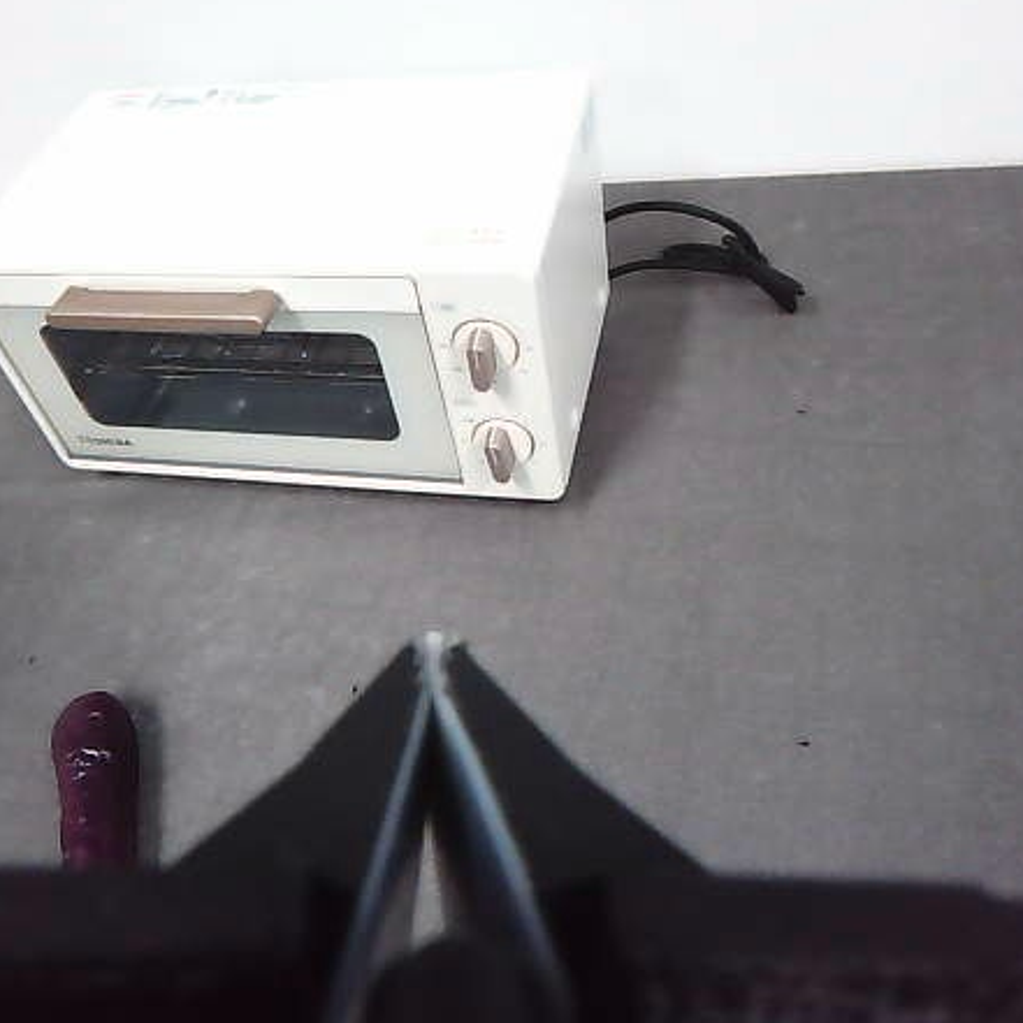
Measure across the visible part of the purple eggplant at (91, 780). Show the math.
Actual size: about 4.1 cm
Opposite edges: (58, 782), (137, 778)
Size in the image = sqrt((137 - 58)^2 + (782 - 778)^2) = 79 px
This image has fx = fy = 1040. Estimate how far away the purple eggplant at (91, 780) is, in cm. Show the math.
Depth = focal length * actual size / size in the image = 1040 * 4.1 / 79 = 54.0 cm
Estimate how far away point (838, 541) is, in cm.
62.9
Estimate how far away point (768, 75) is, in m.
0.84
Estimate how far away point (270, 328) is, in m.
0.60
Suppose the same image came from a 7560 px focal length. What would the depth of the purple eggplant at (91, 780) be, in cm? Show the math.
Depth = focal length * actual size / size in the image = 7560 * 4.1 / 79 = 392.4 cm
